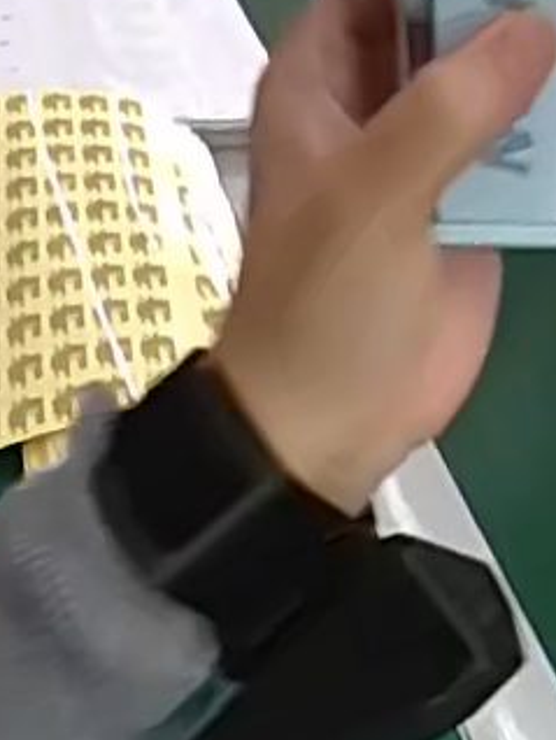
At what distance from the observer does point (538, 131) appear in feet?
0.825

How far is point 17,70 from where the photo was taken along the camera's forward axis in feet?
2.293

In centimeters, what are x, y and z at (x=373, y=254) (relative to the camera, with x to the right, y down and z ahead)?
(1.8, -2.1, 24.9)

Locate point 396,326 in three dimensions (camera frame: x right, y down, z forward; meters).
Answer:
(0.023, -0.009, 0.263)

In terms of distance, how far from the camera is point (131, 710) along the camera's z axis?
29.4 centimetres

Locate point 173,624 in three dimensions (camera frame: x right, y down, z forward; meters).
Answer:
(-0.021, 0.051, 0.289)

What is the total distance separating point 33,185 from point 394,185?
1.262 feet

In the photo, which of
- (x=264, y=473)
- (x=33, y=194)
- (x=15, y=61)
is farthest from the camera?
(x=15, y=61)

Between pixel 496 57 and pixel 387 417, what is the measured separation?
3.12 inches

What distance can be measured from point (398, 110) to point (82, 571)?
11.6 centimetres

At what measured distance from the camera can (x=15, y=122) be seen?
63.0 centimetres

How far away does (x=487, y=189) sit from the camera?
259mm

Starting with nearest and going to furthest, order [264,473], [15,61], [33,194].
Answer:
[264,473] < [33,194] < [15,61]

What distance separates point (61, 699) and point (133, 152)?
37.4 cm

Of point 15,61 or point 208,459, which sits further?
point 15,61

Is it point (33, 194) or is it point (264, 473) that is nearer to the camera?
point (264, 473)

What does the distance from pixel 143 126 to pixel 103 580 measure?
0.394 meters

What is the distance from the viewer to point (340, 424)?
0.892 feet

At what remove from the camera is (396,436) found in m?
0.282

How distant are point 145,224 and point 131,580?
321 millimetres

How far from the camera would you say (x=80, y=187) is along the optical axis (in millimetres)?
598

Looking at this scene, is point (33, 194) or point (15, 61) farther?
point (15, 61)

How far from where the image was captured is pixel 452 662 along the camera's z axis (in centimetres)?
25.6
